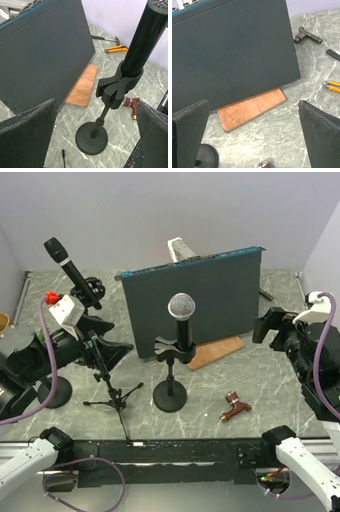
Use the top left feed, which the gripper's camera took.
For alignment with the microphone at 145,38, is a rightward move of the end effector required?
yes
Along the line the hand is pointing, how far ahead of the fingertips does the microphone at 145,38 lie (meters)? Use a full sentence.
Along the tool axis, the microphone at 145,38 sits beyond the tool tip by 0.099 meters.
